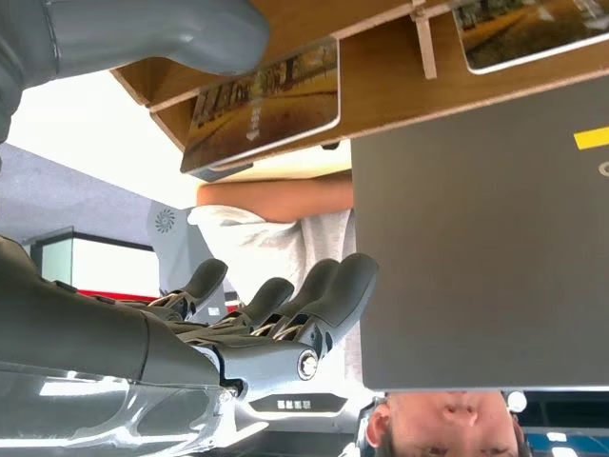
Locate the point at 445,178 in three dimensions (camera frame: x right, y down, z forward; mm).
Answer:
(93, -33, 288)

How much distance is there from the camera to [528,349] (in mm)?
232

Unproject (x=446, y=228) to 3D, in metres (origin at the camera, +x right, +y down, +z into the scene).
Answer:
(0.089, 0.000, 0.275)

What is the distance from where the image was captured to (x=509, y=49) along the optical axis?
4.20 inches

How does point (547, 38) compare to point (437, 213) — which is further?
point (437, 213)

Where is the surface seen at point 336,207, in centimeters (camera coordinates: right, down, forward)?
(4.4, -3.0, 59.9)

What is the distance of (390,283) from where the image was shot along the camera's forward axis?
10.87 inches

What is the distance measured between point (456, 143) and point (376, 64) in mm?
156

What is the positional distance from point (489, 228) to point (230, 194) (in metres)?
0.370

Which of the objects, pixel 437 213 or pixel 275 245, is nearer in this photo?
pixel 437 213

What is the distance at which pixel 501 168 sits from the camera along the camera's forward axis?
0.274 metres

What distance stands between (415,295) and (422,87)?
0.501 feet

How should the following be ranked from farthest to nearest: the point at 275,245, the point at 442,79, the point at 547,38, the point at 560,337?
the point at 275,245 → the point at 560,337 → the point at 442,79 → the point at 547,38

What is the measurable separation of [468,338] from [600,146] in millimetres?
137

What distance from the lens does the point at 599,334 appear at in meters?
0.222

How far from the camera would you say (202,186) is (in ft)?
1.870

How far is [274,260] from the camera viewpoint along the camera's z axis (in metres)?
0.562

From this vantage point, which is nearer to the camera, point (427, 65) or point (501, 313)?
point (427, 65)

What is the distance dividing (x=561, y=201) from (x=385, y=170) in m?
0.109

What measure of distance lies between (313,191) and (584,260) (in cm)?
38.0

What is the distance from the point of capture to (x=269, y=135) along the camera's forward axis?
0.408 ft

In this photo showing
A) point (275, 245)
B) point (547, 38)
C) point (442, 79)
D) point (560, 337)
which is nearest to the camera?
point (547, 38)

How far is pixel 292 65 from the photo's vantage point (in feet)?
0.448
